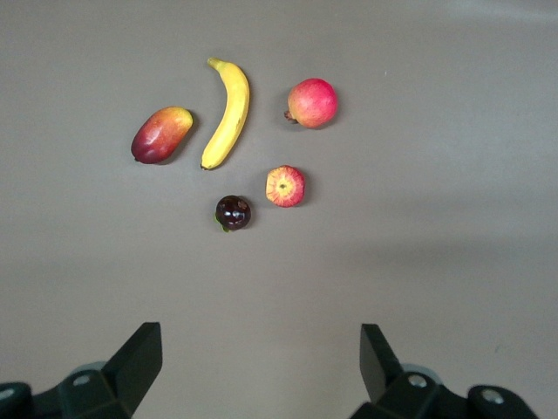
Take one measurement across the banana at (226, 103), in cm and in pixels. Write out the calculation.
Actual size ≈ 16.6 cm
Edge pixels: (223, 161), (229, 62)
Size in pixels = √((229 − 223)² + (161 − 62)²) = 99 px
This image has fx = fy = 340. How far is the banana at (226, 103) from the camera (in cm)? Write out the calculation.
Distance from the camera = focal length × actual size / size in pixels = 340 × 16.6 / 99 = 57.0 cm
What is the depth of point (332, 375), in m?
0.639
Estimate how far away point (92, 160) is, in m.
0.628
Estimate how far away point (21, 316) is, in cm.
67.7
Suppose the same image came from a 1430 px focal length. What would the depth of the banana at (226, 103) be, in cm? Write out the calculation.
Distance from the camera = focal length × actual size / size in pixels = 1430 × 16.6 / 99 = 239.8 cm
